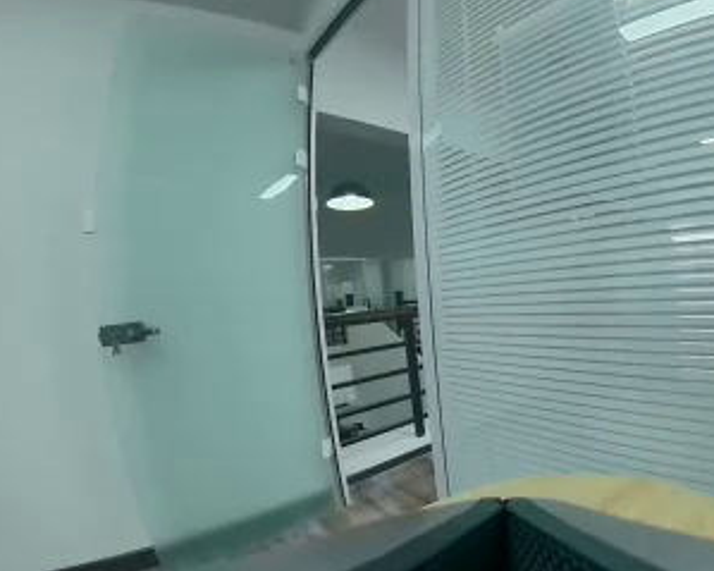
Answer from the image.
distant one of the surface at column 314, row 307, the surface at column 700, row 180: the surface at column 314, row 307
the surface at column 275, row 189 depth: 1.70m
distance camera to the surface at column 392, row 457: 2.04m
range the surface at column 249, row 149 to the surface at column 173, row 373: 0.99m
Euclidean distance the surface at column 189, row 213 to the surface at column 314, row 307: 0.67m
